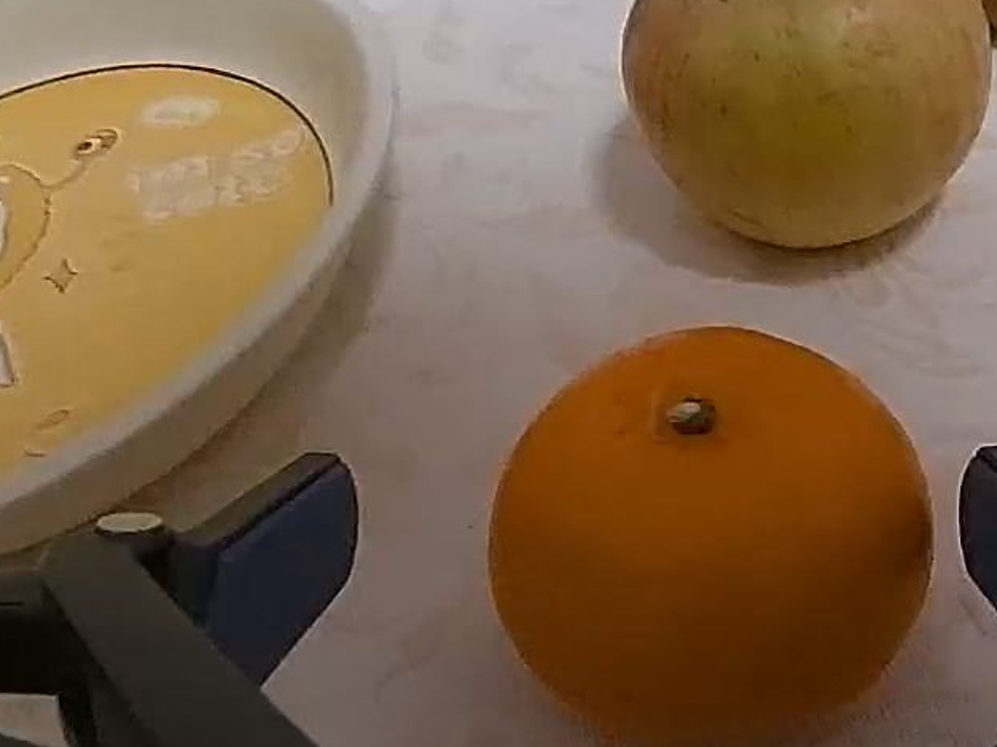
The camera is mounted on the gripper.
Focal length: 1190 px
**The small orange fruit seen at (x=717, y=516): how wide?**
approx. 5.8 centimeters

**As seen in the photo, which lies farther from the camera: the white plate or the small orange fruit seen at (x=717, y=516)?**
the white plate

